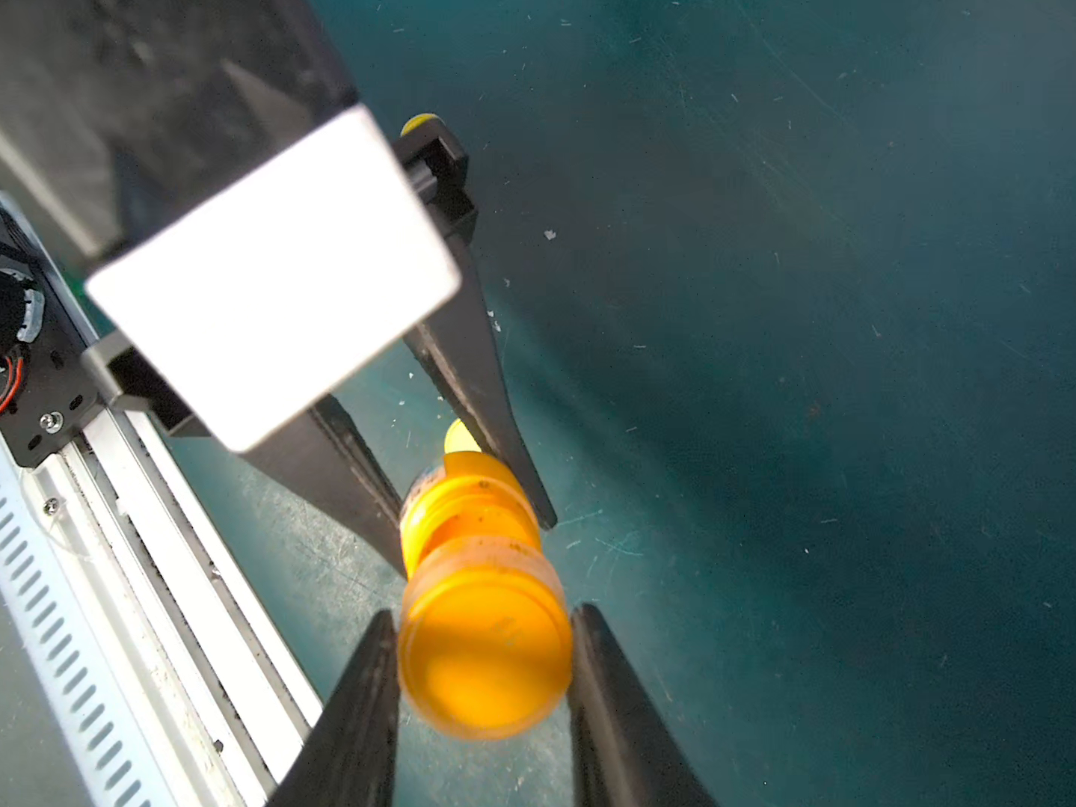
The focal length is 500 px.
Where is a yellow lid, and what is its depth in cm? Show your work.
Pixel: (486, 636)
Edges: (398, 637), (571, 637)
Span in the image = 571 - 398 = 173 px
Physical span: about 3.0 cm
Depth = focal length * physical span / span in the image = 500 * 3.0 / 173 = 8.7 cm
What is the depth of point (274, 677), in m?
0.281
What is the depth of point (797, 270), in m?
0.282
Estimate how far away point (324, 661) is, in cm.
27.6
